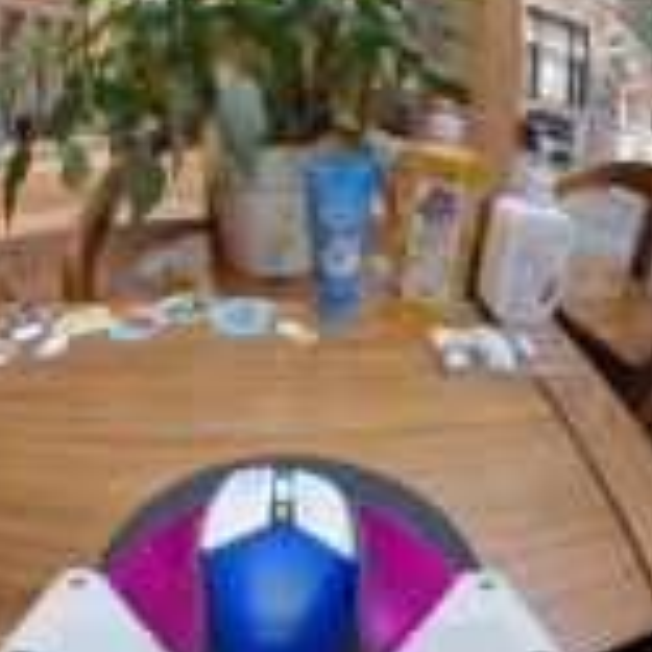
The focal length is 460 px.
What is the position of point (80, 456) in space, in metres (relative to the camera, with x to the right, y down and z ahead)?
(-0.168, 0.091, 0.275)

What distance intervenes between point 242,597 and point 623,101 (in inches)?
268.34

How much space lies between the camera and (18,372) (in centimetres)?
34.3

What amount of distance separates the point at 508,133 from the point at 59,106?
1.364 metres

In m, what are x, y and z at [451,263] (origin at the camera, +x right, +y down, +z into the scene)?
(0.119, -0.059, 0.419)

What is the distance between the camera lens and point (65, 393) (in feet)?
1.075

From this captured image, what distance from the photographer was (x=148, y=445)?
11.49 inches

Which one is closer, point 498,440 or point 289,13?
point 498,440

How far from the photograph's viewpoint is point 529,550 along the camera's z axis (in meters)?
0.236

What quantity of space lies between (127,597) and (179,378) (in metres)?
0.284

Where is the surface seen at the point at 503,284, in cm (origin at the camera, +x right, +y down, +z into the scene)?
(18.4, -4.4, 44.7)

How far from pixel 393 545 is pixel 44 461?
0.849 ft

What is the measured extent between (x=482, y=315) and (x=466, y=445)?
208 millimetres

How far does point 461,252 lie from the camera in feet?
1.365

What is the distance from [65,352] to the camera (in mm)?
378

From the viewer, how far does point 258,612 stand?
0.339 ft

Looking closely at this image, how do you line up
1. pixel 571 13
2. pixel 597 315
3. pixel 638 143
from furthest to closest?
pixel 571 13, pixel 638 143, pixel 597 315

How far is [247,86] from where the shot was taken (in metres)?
0.596

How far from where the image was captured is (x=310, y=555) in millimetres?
120

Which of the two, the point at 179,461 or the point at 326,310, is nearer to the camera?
the point at 179,461

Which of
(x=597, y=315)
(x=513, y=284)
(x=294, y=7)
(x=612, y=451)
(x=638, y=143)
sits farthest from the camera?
(x=638, y=143)

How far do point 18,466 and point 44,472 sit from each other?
2.3 cm

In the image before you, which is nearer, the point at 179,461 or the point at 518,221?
the point at 179,461
